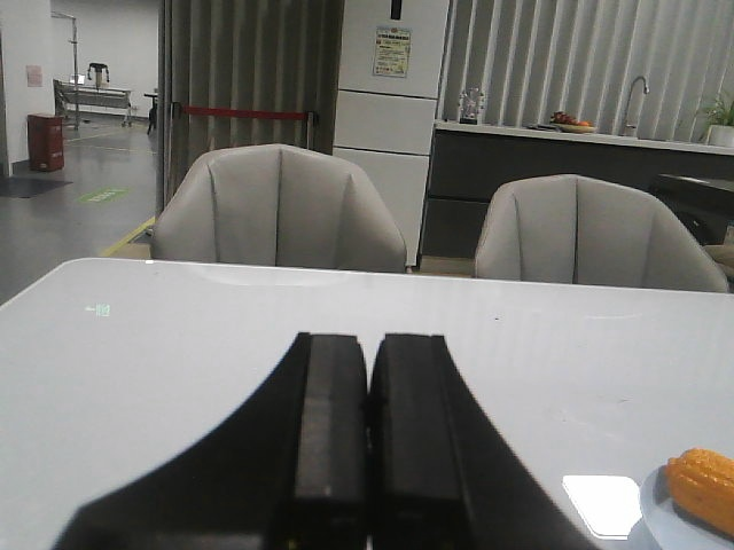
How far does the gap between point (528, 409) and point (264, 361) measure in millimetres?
273

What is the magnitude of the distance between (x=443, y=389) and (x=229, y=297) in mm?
716

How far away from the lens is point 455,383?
9.5cm

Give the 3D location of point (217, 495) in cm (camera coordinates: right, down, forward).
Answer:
(-1.7, 2.8, 6.4)

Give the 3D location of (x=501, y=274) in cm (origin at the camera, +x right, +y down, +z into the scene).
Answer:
(25.1, 4.7, 105.4)

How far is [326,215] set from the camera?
1154mm

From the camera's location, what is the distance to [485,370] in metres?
0.62

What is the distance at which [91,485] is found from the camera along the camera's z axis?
1.295ft

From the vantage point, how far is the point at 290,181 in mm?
1161

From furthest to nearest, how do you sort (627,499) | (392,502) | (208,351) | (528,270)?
1. (528,270)
2. (208,351)
3. (627,499)
4. (392,502)

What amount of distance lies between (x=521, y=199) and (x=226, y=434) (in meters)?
1.10

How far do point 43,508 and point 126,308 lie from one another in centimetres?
36.0

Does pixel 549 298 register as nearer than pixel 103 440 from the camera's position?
No

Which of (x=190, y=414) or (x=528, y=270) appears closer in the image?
(x=190, y=414)

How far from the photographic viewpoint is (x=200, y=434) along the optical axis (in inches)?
18.15

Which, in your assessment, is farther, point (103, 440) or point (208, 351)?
point (208, 351)

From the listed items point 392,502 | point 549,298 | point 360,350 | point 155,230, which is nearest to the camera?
point 392,502

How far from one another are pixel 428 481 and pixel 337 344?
0.04 metres

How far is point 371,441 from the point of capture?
88 mm

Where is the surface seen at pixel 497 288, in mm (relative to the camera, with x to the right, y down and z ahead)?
(213, 64, 925)

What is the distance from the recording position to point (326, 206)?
45.46 inches

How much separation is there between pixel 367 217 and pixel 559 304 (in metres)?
0.42

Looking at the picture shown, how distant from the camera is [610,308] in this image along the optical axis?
2.851ft
